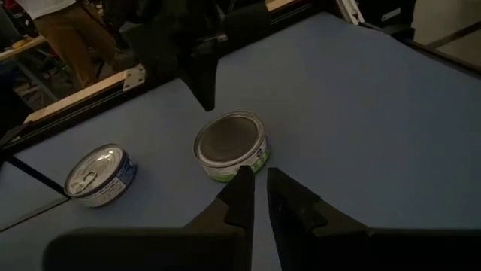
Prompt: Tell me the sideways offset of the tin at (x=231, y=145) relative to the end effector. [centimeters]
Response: From here, 2.1 centimeters to the left.

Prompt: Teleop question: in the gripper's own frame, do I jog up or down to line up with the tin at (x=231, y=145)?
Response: Move down.

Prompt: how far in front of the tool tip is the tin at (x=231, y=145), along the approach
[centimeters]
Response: Close to 13.8 centimeters.

